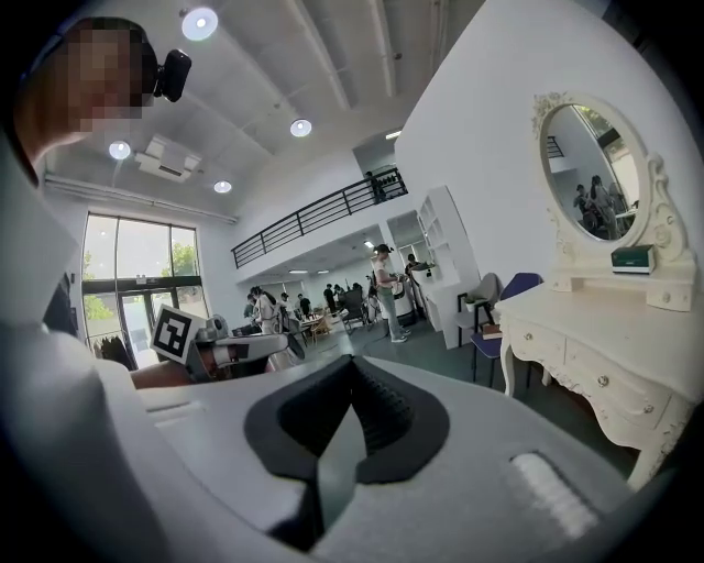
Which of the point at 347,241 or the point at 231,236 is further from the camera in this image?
the point at 231,236

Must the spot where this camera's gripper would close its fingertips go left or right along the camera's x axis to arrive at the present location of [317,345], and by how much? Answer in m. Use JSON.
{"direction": "left", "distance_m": 0.767}

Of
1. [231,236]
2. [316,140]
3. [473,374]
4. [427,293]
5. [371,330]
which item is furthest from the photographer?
[231,236]

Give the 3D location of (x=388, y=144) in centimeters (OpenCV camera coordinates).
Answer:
(105.5, -396.2, 404.7)

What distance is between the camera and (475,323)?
1.19m

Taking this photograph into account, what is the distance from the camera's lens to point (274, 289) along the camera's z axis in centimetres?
587.7

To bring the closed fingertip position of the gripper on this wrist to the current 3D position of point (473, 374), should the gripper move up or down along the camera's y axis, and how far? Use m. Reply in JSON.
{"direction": "down", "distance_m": 0.728}

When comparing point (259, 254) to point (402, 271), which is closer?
point (402, 271)

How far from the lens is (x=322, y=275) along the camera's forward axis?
19.202 ft

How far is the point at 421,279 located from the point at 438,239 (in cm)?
103.8

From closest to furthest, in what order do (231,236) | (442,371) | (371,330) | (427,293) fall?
1. (442,371)
2. (427,293)
3. (371,330)
4. (231,236)

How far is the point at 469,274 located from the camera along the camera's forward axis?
1.61 m

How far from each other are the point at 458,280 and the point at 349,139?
4614 mm

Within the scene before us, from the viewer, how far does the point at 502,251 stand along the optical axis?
1069 millimetres

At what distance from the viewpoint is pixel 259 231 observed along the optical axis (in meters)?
4.82

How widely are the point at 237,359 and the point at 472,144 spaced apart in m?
1.67

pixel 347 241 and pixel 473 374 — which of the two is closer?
pixel 473 374

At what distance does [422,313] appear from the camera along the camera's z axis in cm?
308.1

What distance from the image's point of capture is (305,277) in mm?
6007

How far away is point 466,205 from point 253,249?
559.5 cm

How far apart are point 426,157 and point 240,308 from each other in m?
6.22

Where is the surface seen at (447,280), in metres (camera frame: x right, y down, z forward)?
(1.294, 0.021, 2.109)

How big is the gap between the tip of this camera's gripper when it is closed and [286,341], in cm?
15.1

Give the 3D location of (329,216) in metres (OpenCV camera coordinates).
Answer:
(-0.604, -1.640, 4.123)

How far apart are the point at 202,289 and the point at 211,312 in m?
0.81

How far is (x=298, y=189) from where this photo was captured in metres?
4.34

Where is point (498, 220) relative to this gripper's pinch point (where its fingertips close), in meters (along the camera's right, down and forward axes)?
(1.116, -0.502, 0.881)
